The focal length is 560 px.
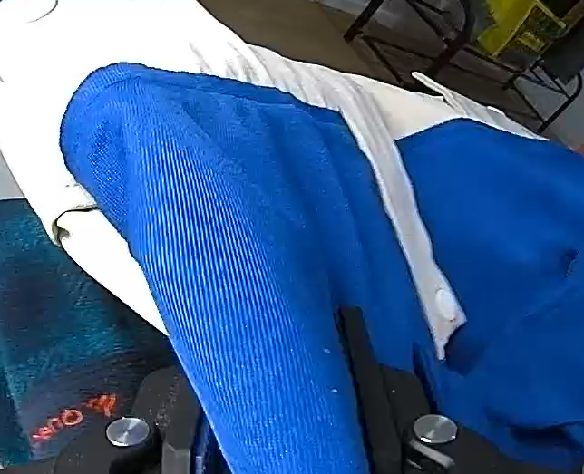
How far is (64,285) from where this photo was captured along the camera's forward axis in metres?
0.187

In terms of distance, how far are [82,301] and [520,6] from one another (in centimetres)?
209.4

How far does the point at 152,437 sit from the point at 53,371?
0.098 metres

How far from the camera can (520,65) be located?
7.092ft

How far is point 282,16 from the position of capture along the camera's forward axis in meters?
1.584

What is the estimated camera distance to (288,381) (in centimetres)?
8.4

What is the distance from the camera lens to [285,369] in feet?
0.278

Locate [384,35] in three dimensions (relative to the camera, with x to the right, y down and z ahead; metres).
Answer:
(0.354, -0.756, 2.018)

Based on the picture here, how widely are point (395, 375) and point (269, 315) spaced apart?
0.029m

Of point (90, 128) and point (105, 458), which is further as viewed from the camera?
point (90, 128)

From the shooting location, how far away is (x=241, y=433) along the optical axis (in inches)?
3.18

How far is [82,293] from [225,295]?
0.116m

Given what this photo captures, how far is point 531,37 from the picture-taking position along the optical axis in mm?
2002

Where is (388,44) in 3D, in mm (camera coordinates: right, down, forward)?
(366, -712, 1997)

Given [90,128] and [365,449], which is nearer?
[365,449]

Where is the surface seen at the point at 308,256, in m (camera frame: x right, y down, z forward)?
(0.003, 0.003, 0.104)

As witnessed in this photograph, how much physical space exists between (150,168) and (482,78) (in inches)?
105.12

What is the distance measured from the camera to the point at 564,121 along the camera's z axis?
3.033 m

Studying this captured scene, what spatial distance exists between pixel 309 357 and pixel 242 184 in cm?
3.3

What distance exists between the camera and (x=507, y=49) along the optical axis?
1985mm
